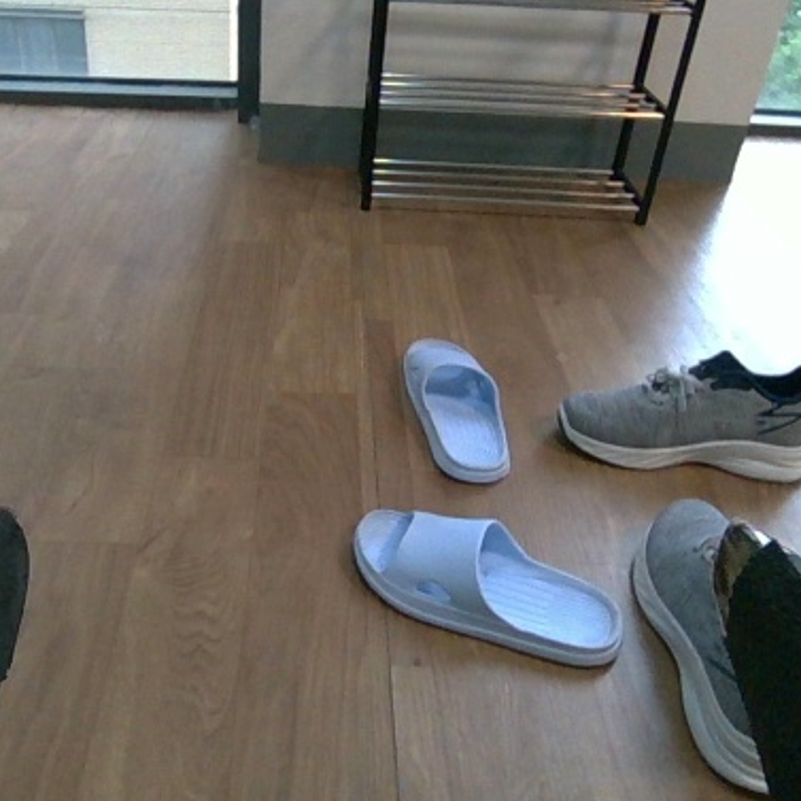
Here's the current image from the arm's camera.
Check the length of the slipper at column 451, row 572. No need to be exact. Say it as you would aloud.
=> Twenty-three centimetres.
